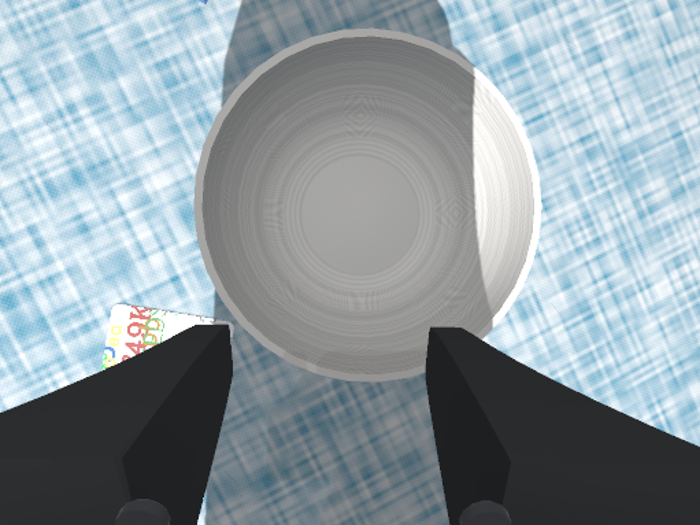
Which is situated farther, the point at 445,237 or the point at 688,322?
the point at 688,322

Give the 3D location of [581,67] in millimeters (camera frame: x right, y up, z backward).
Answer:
(115, 97, -233)

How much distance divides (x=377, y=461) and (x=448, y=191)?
133 mm

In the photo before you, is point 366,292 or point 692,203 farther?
point 692,203

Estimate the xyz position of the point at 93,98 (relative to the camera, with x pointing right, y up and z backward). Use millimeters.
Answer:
(-112, 72, -206)

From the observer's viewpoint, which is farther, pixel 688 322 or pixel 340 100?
pixel 688 322

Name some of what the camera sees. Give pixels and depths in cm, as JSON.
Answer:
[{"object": "bowl", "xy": [366, 203], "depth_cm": 21.8}]

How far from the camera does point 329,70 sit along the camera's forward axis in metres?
0.189

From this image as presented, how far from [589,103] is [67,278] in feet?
0.854

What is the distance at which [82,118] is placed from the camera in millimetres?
206

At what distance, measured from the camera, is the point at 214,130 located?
0.560ft

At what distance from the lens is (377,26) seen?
0.221 m

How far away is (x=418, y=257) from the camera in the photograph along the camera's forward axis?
221 mm

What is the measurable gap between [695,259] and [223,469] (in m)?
0.258

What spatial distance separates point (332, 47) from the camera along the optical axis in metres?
0.178

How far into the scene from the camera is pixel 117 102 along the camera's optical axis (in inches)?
8.17

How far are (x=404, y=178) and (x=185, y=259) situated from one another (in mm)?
107

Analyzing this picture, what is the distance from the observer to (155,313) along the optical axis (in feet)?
0.693
